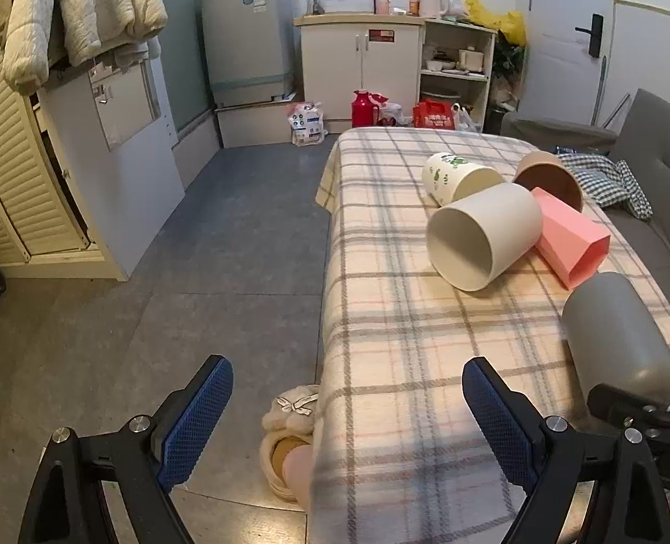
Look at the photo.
depth reading for pixel column 409, row 116	175.0 cm
distance camera to pixel column 344, row 515	13.2 cm
the pink hexagonal cup camera depth	21.5 cm
